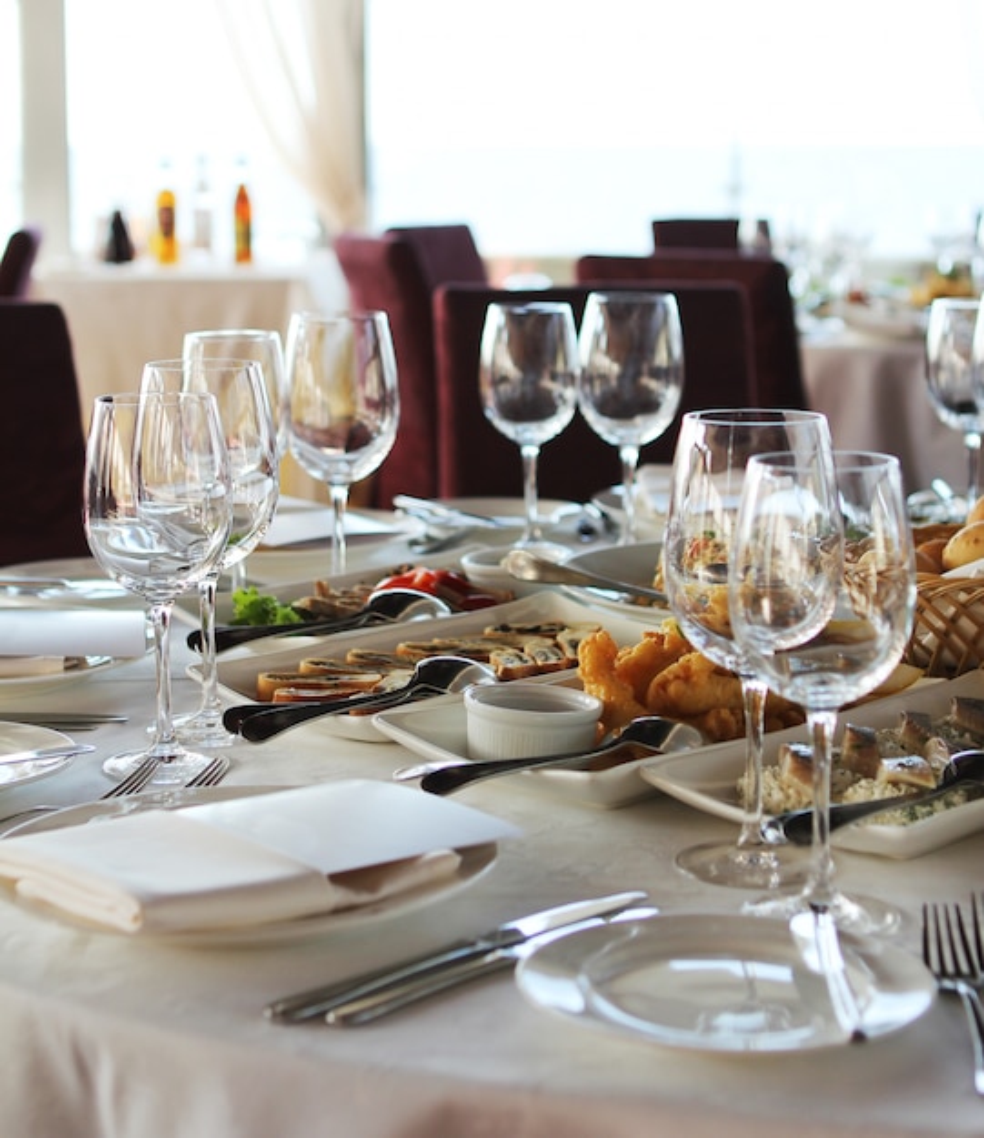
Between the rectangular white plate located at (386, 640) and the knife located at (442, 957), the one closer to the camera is the knife.
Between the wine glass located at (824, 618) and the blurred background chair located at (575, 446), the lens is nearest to the wine glass.
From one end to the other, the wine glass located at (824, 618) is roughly 22 cm.
